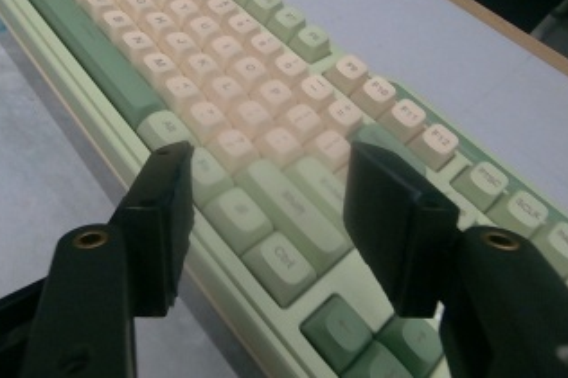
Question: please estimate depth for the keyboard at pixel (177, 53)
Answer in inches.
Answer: 8 inches.

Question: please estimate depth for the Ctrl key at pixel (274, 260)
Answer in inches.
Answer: 5 inches.

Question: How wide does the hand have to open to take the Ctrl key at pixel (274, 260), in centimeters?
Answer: 2 centimeters.

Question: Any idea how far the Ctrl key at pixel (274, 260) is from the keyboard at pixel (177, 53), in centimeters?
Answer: 11 centimeters.

